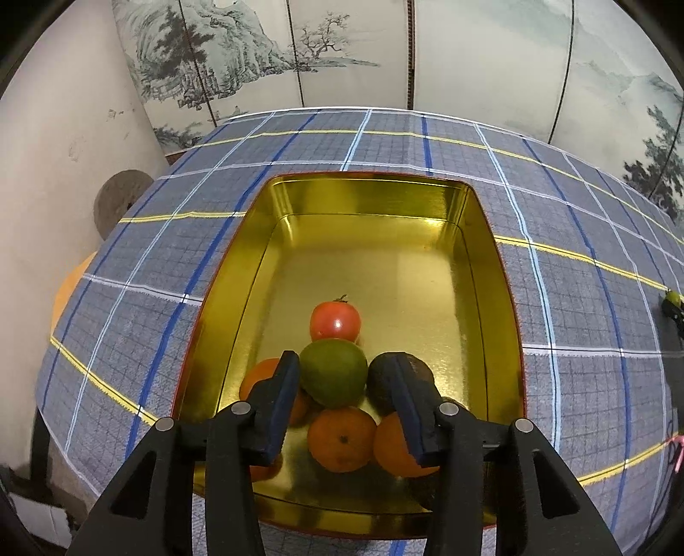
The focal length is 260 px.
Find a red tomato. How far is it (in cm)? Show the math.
Position in the image: (333, 319)
Edge pixels: (311, 318), (360, 319)
Size in the image = sqrt((360 - 311)^2 + (319 - 318)^2) = 49 px
Physical size: about 3.0 cm
Depth = focal length * physical size / size in the image = 260 * 3.0 / 49 = 15.9 cm
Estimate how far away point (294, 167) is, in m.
0.31
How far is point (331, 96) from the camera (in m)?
0.80
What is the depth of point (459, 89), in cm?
56.4
